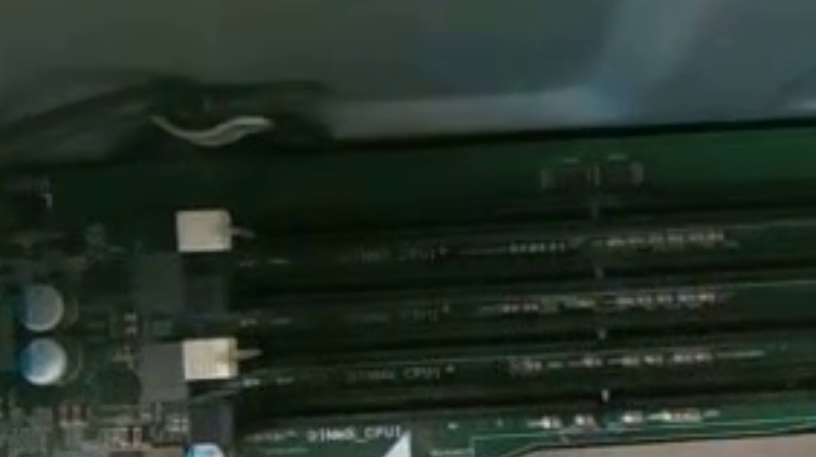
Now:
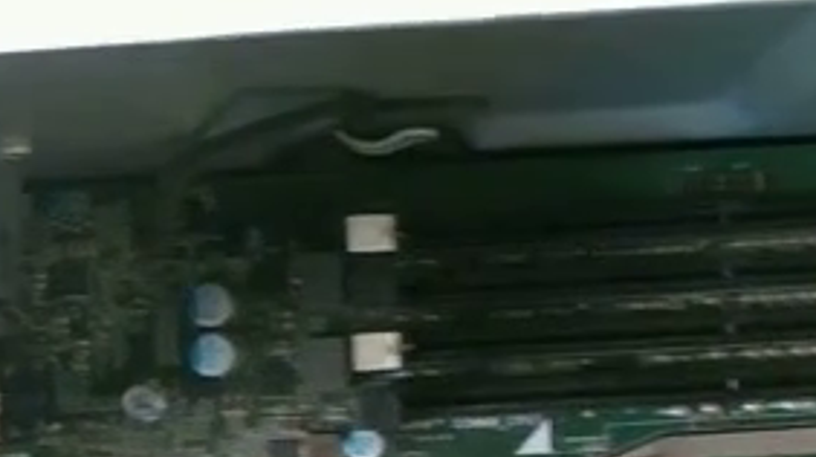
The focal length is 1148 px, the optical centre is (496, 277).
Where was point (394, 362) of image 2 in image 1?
[228, 371]
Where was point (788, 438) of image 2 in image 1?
[668, 452]
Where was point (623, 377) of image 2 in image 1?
[489, 386]
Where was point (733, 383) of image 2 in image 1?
[605, 393]
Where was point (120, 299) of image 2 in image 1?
out of view
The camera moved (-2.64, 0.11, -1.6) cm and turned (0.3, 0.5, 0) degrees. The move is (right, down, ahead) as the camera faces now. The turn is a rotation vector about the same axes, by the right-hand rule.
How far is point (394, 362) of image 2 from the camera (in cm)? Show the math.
Match in image 1: (228, 371)
Lens distortion: small
Without the rotation = (228, 371) rotated by (-0.3, -0.5, 0) degrees = (217, 377)
Shift in x = 217 − 394 = -177 px
Pixels from centre = 217 − 496 = -279 px
Depth = (focal length × move right − pixels from centre × move ahead) / shift = (1148 × (-2.64) − (-279) × (-1.6)) / (-177) = (-3030.72 − 446.4) / (-177) = -3477.12 / (-177) = 19.6 cm
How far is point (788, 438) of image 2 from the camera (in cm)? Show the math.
Match in image 1: (668, 452)
Lens distortion: small
Without the rotation = (668, 452) rotated by (-0.3, -0.5, 0) degrees = (658, 458)
Shift in x = 658 − 788 = -130 px
Pixels from centre = 658 − 496 = 162 px
Depth = (focal length × move right − pixels from centre × move ahead) / shift = (1148 × (-2.64) − 162 × (-1.6)) / (-130) = (-3030.72 − (-259.2)) / (-130) = -2771.52 / (-130) = 21.3 cm
